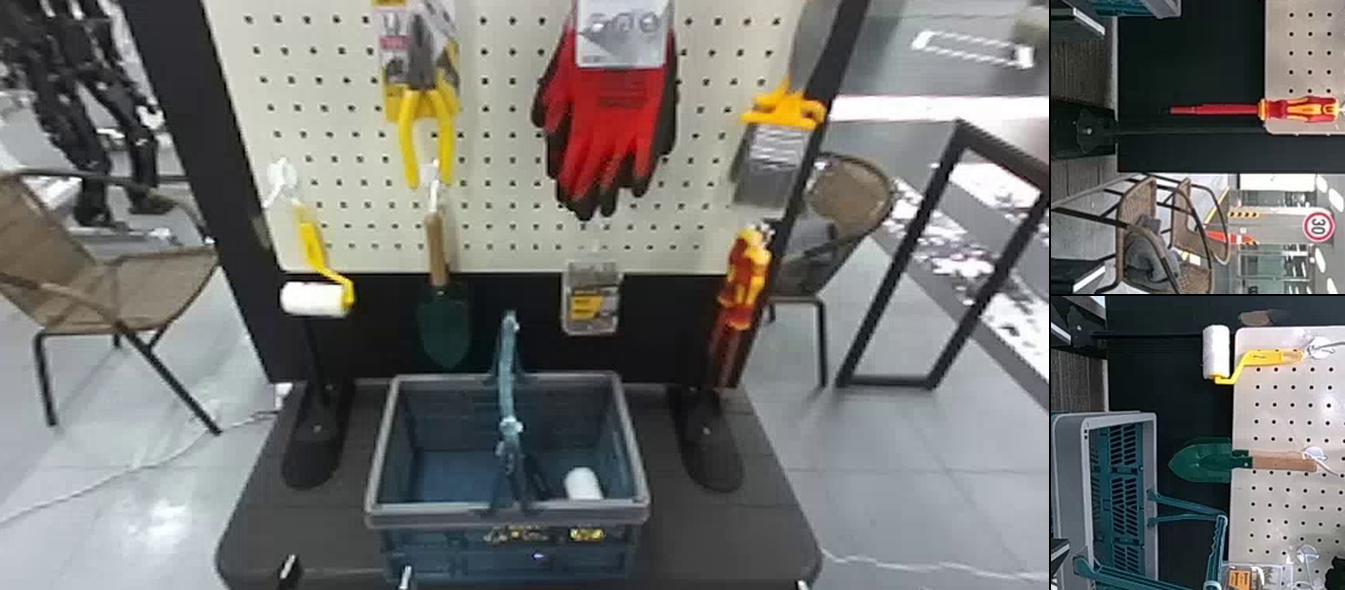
**For this image, determine the depth of the screwdriver near 1284,110. [cm] Number only.**
38.0

**For this image, determine the depth of the spot at pixel 1302,147. [cm] Number only.**
49.9

**For this image, determine the depth of the spot at pixel 1143,233. [cm] Number only.**
129.0

**For this image, determine the depth of the spot at pixel 1292,224. [cm] Number only.**
438.8

**For this image, determine the depth of the spot at pixel 1277,57. [cm] Number only.**
47.6

